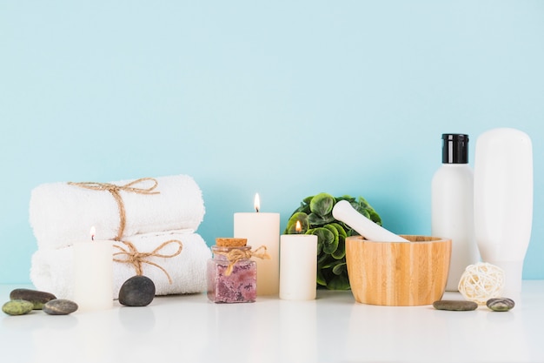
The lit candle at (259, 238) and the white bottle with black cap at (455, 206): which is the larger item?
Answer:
the white bottle with black cap
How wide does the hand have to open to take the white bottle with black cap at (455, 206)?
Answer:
0.05 m
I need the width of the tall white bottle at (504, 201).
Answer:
0.07 m
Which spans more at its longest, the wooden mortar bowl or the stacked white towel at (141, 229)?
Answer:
the stacked white towel
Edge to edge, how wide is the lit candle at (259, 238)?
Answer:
0.05 m
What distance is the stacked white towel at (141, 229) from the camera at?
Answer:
1.30 m
